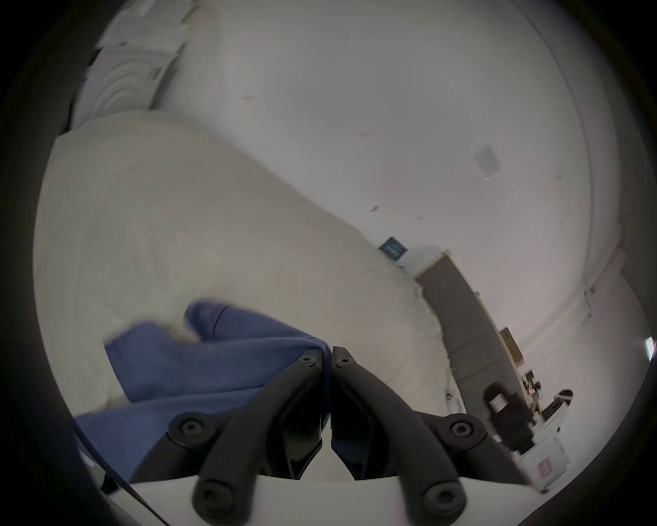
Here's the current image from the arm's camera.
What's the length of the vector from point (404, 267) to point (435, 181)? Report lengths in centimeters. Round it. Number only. 63
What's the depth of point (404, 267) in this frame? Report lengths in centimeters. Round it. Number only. 133
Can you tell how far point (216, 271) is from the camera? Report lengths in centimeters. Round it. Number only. 37
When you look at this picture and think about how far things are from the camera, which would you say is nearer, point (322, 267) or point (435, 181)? point (322, 267)
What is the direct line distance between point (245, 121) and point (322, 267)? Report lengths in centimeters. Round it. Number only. 91
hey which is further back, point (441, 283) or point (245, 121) point (441, 283)
